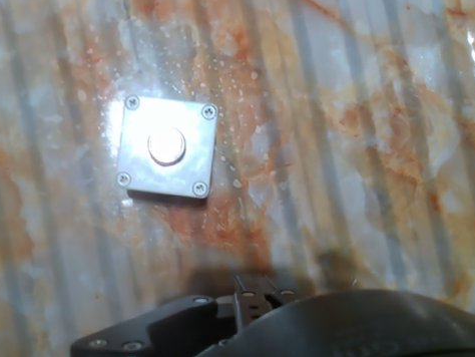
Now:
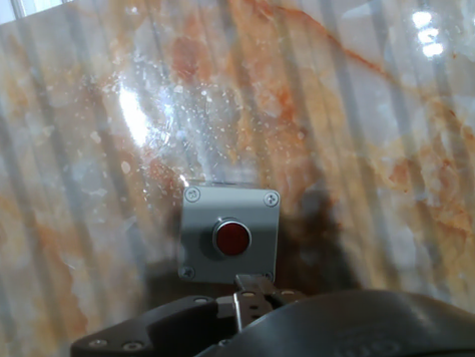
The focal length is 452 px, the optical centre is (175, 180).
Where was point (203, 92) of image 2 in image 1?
[162, 28]
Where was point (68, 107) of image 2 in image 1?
[30, 34]
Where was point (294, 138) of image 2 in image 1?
[247, 78]
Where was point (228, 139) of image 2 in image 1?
[184, 75]
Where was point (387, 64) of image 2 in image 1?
[342, 11]
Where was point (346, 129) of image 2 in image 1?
[299, 72]
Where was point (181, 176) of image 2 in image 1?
hidden
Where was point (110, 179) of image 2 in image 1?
[66, 106]
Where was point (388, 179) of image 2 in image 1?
[338, 122]
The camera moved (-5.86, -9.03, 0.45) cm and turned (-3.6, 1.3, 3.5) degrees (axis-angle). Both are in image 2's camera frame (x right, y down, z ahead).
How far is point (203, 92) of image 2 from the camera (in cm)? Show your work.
Match in image 1: (162, 28)
Lens distortion: small
Corrected for the turn = (162, 28) rotated by (3.6, -1.3, -3.5) degrees = (141, -3)
Disparity in y = -3 - 92 = -95 px
Pixels from centre = -3 - 180 = -183 px
Depth = (focal length * move down - pixels from centre * move ahead) / disparity = (452 * (-9.03) - (-183) * 0.45) / (-95) = (-4081.56 - (-82.35)) / (-95) = -3999.21 / (-95) = 42.1 cm
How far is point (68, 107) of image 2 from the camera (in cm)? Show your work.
Match in image 1: (30, 34)
Lens distortion: small
Corrected for the turn = (30, 34) rotated by (3.6, -1.3, -3.5) degrees = (5, 10)
Disparity in y = 10 - 107 = -97 px
Pixels from centre = 10 - 180 = -170 px
Depth = (focal length * move down - pixels from centre * move ahead) / disparity = (452 * (-9.03) - (-170) * 0.45) / (-97) = (-4081.56 - (-76.5)) / (-97) = -4005.06 / (-97) = 41.3 cm
